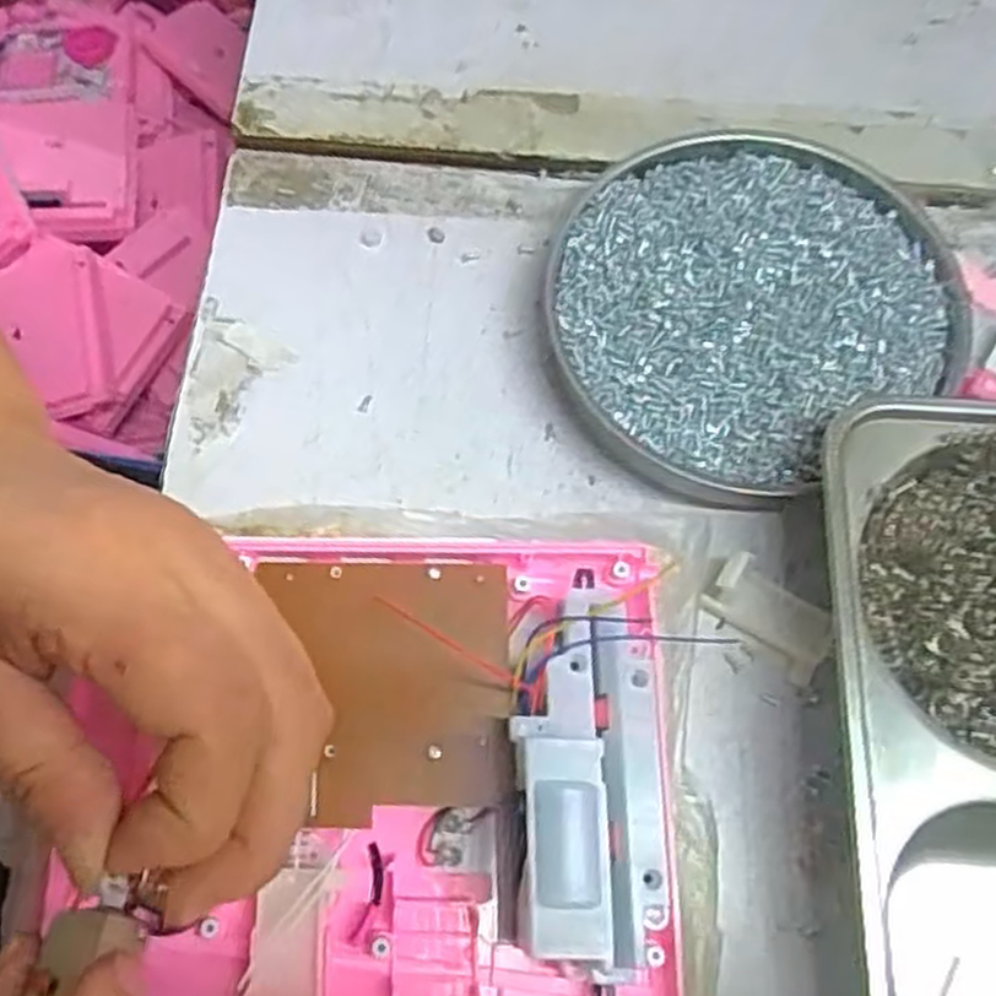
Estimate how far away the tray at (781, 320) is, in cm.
33.4
